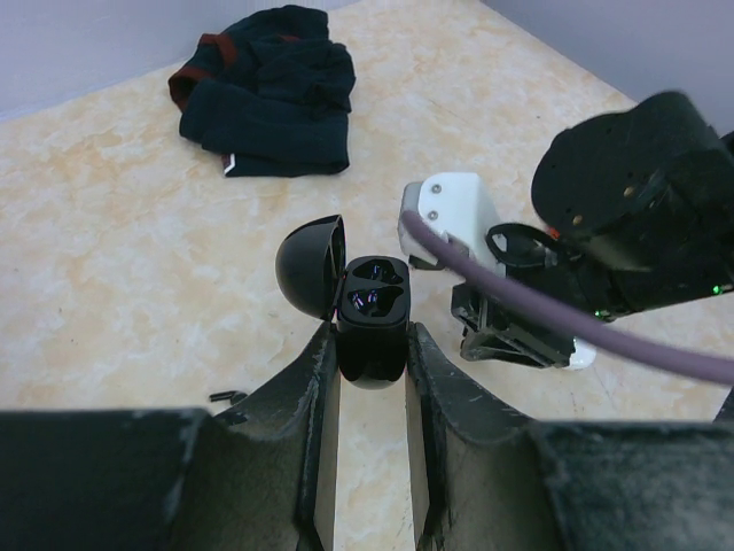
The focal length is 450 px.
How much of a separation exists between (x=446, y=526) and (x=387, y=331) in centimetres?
5.6

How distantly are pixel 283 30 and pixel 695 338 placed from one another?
0.570m

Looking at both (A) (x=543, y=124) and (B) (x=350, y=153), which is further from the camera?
(A) (x=543, y=124)

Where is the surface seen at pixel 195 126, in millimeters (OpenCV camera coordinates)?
(-188, -158, 472)

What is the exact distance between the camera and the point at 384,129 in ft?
1.821

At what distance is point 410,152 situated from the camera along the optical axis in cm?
54.0

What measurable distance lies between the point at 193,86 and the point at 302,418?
538mm

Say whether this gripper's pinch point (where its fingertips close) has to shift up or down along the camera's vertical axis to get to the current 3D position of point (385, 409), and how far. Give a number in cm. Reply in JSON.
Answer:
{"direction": "down", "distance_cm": 9.1}

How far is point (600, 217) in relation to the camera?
181 millimetres

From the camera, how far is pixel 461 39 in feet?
2.261

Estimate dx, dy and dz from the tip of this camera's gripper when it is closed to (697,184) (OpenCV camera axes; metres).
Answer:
(0.126, -0.055, 0.024)

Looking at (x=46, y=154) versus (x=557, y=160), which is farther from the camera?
(x=46, y=154)

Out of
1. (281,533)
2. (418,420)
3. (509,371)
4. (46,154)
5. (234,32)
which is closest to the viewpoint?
(281,533)

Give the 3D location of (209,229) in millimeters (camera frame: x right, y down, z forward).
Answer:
(-162, -47, 442)

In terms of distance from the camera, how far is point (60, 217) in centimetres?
42.5

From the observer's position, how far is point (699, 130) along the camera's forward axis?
0.166 meters

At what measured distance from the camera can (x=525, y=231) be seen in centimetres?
28.5

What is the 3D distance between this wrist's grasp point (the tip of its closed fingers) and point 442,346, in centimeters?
27.2

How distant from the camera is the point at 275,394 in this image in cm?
8.9

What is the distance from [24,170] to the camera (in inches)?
17.62

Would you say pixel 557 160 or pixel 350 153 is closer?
pixel 557 160

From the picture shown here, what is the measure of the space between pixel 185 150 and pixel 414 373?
1.515ft

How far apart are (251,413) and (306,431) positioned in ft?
0.039

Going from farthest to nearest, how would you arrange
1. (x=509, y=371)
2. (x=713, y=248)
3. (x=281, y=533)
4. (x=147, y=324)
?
(x=509, y=371), (x=147, y=324), (x=713, y=248), (x=281, y=533)

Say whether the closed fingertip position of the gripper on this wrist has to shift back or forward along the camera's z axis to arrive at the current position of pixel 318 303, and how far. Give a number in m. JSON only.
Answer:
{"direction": "back", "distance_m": 0.024}

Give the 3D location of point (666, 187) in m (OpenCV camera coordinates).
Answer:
(0.115, -0.035, 0.174)

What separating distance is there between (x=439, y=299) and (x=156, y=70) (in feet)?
1.485
